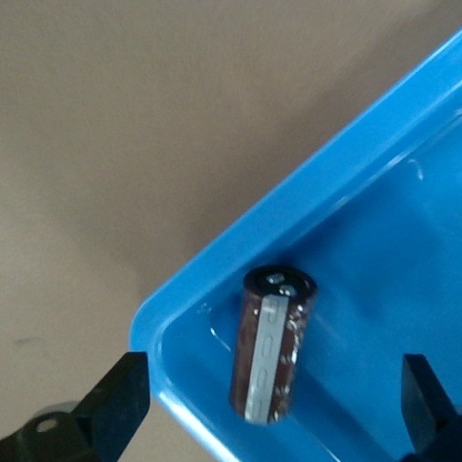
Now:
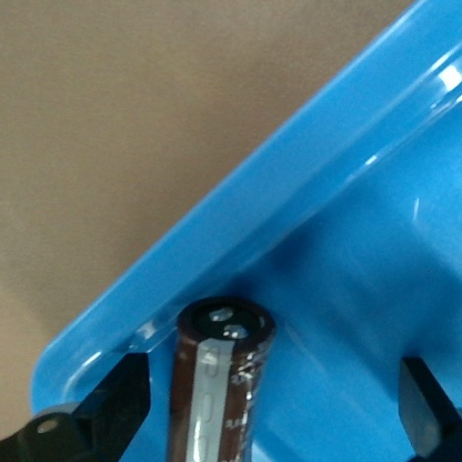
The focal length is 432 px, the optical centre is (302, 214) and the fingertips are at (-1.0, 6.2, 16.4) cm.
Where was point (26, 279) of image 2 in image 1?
[106, 245]
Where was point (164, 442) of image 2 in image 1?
[230, 375]
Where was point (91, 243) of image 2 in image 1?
[167, 224]
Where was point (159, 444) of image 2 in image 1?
[224, 379]
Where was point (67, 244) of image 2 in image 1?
[147, 224]
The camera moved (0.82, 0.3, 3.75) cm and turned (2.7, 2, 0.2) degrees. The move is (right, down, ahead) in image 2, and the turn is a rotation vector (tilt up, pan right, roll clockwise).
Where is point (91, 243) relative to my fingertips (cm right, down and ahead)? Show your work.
In image 1: (167, 224)
Lens distortion: small
Corrected for the turn = (167, 224) rotated by (-2.7, -2, -0.2) degrees = (150, 245)
Shift in x = 150 - 91 = 59 px
Pixels from centre = 150 - 302 = -152 px
Depth = (focal length * move right - pixels from centre * move ahead) / shift = (432 * 0.82 - (-152) * 3.75) / 59 = (354.24 - (-570)) / 59 = 924.24 / 59 = 15.7 cm
Right of the camera = (x - centre x) * depth / focal length = (91 - 302) * 15.7 / 432 = -7.7 cm
Down from the camera = (y - centre y) * depth / focal length = (243 - 214) * 15.7 / 432 = 1.1 cm
Offset = (right, down, depth) - fingertips = (-7.7, 1.1, 15.7) - (-1.0, 6.2, 16.4) = (-6.7, -5.1, -0.7) cm
If I closed now, would that point be between the fingertips? no
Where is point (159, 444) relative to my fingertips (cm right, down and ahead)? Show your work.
In image 1: (224, 379)
Lens distortion: small
Corrected for the turn = (224, 379) rotated by (-2.7, -2, -0.2) degrees = (207, 404)
Shift in x = 207 - 159 = 48 px
Pixels from centre = 207 - 302 = -95 px
Depth = (focal length * move right - pixels from centre * move ahead) / shift = (432 * 0.82 - (-95) * 3.75) / 48 = (354.24 - (-356.25)) / 48 = 710.49 / 48 = 14.8 cm
Right of the camera ~ -5.0 cm
Down from the camera ~ 8.0 cm
Offset = (right, down, depth) - fingertips = (-5.0, 8.0, 14.8) - (-1.0, 6.2, 16.4) = (-4.0, 1.8, -1.6) cm
If I closed now, would that point be between the fingertips? maybe
